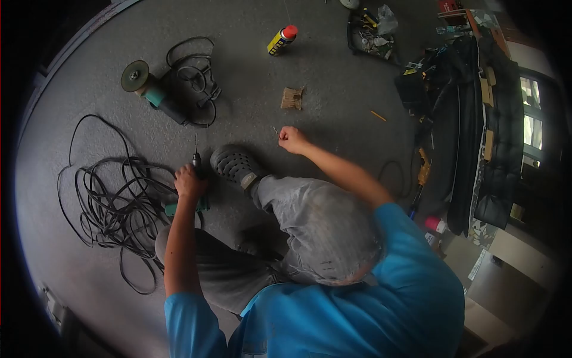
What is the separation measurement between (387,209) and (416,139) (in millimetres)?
968

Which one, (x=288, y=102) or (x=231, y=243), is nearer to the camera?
(x=288, y=102)

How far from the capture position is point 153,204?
47.9 centimetres

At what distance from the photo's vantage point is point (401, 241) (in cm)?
21.8

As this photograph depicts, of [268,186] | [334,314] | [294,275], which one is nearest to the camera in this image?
[334,314]

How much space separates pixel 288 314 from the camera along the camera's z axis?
21.4 cm

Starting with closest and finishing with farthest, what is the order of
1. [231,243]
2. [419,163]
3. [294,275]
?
[294,275]
[231,243]
[419,163]

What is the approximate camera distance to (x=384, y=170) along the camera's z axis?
908 mm

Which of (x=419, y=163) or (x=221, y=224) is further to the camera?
(x=419, y=163)

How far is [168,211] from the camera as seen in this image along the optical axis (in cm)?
49.4

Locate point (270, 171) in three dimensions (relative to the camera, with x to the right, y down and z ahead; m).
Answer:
(-0.087, -0.040, 0.625)

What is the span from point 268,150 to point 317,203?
1.391ft

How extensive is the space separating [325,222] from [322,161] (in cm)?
24.7

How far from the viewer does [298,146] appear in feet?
1.610

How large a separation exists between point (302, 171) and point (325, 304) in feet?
1.810

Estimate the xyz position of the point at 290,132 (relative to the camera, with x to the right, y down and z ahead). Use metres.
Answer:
(-0.014, -0.145, 0.516)

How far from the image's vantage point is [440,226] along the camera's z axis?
1213 millimetres

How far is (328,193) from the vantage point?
9.45 inches

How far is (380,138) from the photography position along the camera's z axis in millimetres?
823

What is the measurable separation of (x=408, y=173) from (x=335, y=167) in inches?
34.57

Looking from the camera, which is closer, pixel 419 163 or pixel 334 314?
pixel 334 314

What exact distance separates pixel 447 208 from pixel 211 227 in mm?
1997

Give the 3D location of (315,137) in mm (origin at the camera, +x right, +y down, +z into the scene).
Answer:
(78, -175, 683)
